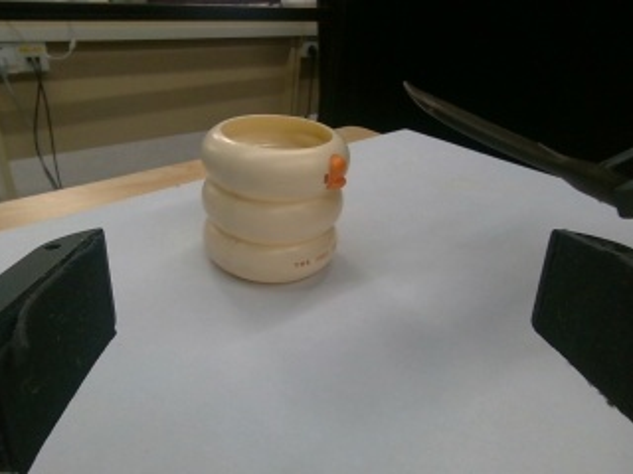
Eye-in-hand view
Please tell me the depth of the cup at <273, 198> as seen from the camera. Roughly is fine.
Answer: 11 in
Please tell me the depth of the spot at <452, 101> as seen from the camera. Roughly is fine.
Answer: 53 in
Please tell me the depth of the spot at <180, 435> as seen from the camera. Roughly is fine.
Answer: 8 in
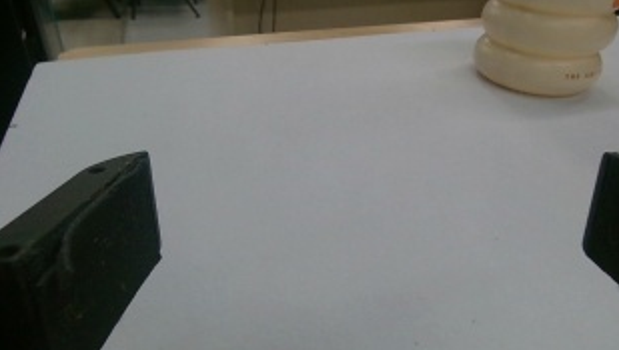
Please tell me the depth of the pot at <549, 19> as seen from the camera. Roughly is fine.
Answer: 12 in
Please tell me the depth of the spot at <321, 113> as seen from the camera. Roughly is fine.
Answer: 12 in
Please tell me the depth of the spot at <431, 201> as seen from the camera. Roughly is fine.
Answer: 9 in
